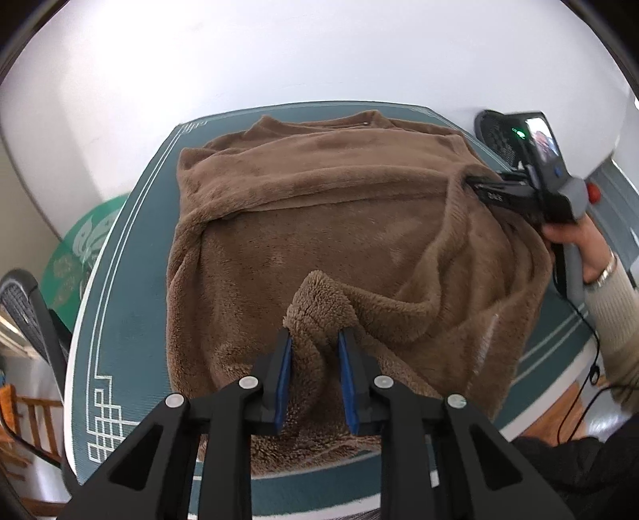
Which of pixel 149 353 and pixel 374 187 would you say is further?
pixel 374 187

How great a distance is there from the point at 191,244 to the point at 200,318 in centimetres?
7.7

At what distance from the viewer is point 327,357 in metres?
0.118

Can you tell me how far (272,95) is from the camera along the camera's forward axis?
0.532 meters

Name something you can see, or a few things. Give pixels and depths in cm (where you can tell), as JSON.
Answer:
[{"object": "teal table mat", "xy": [132, 256], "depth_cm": 22.7}, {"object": "brown fleece sweater", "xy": [312, 239], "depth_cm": 22.6}, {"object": "cable", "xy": [598, 347]}, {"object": "green round mat", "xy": [80, 256]}]

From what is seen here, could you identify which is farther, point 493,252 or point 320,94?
point 320,94

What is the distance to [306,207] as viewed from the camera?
0.835 ft

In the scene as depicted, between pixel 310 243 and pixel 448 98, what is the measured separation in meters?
0.832

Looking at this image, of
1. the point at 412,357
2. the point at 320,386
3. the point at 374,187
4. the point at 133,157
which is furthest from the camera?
the point at 133,157

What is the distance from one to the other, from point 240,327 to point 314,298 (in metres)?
0.075

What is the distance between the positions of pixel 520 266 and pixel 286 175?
0.847ft

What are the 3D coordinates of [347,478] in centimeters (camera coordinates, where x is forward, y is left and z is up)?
(12.0, -2.0, -13.6)

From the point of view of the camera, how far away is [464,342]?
160mm

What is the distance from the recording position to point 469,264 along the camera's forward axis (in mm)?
202

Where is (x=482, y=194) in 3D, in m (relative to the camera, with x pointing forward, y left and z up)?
(0.225, -0.189, 0.092)

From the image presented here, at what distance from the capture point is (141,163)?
53.0cm

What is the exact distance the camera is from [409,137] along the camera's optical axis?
332mm

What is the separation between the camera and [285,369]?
0.281ft
